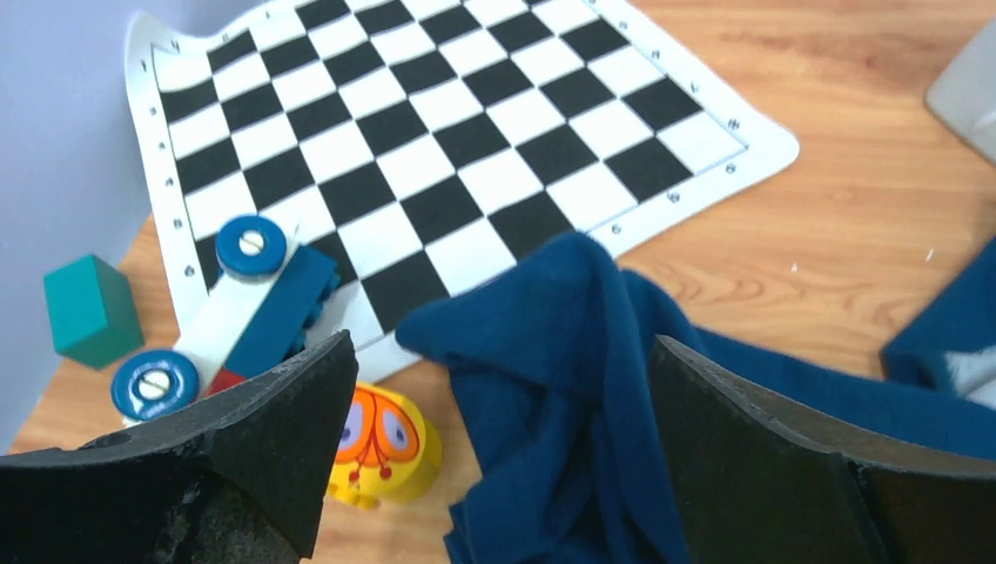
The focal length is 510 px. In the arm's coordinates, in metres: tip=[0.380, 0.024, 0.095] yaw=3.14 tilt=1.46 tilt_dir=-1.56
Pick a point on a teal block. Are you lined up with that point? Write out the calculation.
Teal block: at (88, 290)
Spot straight below the gripper: (521, 416)
Error right in the image ~ -0.209 m
Error up in the image ~ 0.064 m
Image right, in the arm's axes = (cos(yaw), sin(yaw)) = (cos(3.14), sin(3.14)) = (-1.000, 0.002)
Image up, in the arm's axes = (-sin(yaw), cos(yaw)) = (-0.002, -1.000)
Move = error right * image right + error up * image up = -0.209 * (-1.000, 0.002) + 0.064 * (-0.002, -1.000) = (0.209, -0.064) m
Target = tip + move = (0.380, 0.024) + (0.209, -0.064) = (0.589, -0.040) m
Distance to move = sqrt(0.209**2 + (-0.064)**2) = 0.219 m
Lined up (within 0.02 m)? 0.219 >= 0.02, so no
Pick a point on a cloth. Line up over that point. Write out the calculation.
Cloth: at (540, 341)
Spot straight below the gripper: (521, 416)
Error right in the image ~ 0.010 m
Error up in the image ~ 0.021 m
Image right, in the arm's axes = (cos(yaw), sin(yaw)) = (cos(3.14), sin(3.14)) = (-1.000, 0.002)
Image up, in the arm's axes = (-sin(yaw), cos(yaw)) = (-0.002, -1.000)
Move = error right * image right + error up * image up = 0.010 * (-1.000, 0.002) + 0.021 * (-0.002, -1.000) = (-0.010, -0.021) m
Target = tip + move = (0.380, 0.024) + (-0.010, -0.021) = (0.370, 0.003) m
Distance to move = sqrt((-0.010)**2 + (-0.021)**2) = 0.023 m
Lined up before moving (within 0.02 m)? 0.023 >= 0.02, so no
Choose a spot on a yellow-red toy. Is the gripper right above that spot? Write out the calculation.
Yellow-red toy: at (389, 457)
Spot straight below the gripper: (521, 416)
Error right in the image ~ -0.048 m
Error up in the image ~ -0.018 m
Image right, in the arm's axes = (cos(yaw), sin(yaw)) = (cos(3.14), sin(3.14)) = (-1.000, 0.002)
Image up, in the arm's axes = (-sin(yaw), cos(yaw)) = (-0.002, -1.000)
Move = error right * image right + error up * image up = -0.048 * (-1.000, 0.002) + (-0.018) * (-0.002, -1.000) = (0.048, 0.018) m
Target = tip + move = (0.380, 0.024) + (0.048, 0.018) = (0.428, 0.042) m
Distance to move = sqrt(0.048**2 + 0.018**2) = 0.051 m
Lined up (within 0.02 m)? 0.051 >= 0.02, so no
